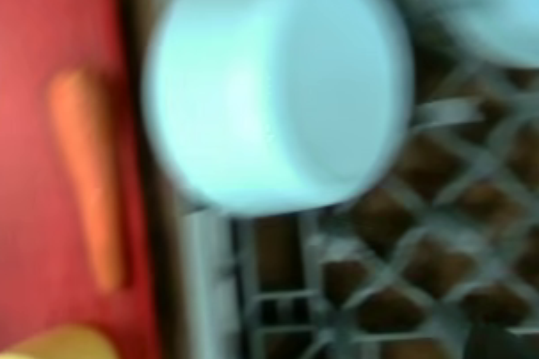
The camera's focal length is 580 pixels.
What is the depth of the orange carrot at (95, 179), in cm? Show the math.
Physical span ≈ 12.8 cm
Opposite edges: (73, 69), (117, 289)
Apparent span = √((117 − 73)² + (289 − 69)²) = 224 px
Distance = focal length × physical span / apparent span = 580 × 12.8 / 224 = 33.1 cm
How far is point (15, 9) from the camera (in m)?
0.36
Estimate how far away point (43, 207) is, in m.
0.36
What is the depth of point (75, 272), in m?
0.35
